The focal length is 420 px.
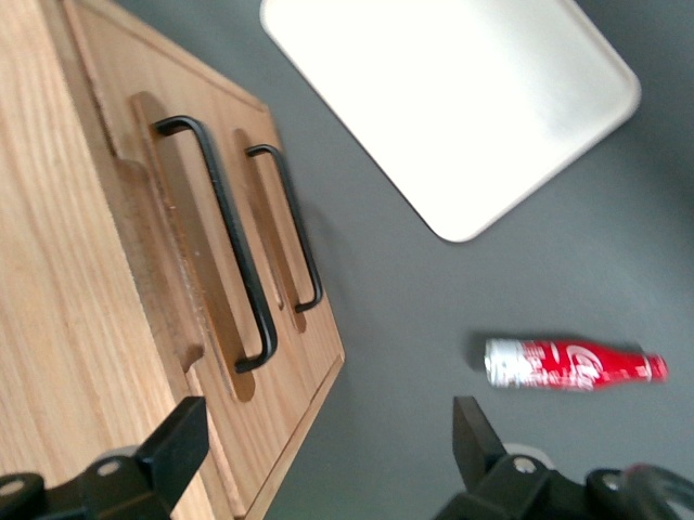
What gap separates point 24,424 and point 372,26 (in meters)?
0.498

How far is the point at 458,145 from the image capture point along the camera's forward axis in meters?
0.491

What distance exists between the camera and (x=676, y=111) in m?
0.447

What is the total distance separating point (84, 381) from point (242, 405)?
0.094 metres

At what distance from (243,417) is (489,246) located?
0.350 metres

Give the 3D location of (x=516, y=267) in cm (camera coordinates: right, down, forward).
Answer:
(19.7, 0.8, 49.9)

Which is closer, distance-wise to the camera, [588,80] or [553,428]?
[588,80]

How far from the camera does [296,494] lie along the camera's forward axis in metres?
0.595

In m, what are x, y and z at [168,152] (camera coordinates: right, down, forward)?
(-0.120, -0.071, 0.273)

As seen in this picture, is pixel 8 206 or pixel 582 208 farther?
pixel 582 208

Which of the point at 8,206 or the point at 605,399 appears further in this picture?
the point at 605,399

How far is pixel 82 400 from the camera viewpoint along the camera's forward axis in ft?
0.783

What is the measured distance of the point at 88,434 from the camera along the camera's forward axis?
0.795ft

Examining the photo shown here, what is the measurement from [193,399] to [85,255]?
0.136m

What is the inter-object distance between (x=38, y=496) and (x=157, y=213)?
0.187m

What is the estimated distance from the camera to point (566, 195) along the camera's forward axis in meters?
0.478

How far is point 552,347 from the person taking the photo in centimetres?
49.2

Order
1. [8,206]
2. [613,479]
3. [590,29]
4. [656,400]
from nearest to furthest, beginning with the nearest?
[613,479] < [8,206] < [590,29] < [656,400]

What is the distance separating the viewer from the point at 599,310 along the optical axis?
1.603ft

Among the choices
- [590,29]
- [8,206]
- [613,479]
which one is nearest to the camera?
[613,479]

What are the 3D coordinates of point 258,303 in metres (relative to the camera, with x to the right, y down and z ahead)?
(-0.064, 0.030, 0.286)

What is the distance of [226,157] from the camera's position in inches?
14.25

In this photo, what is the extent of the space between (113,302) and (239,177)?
183 millimetres
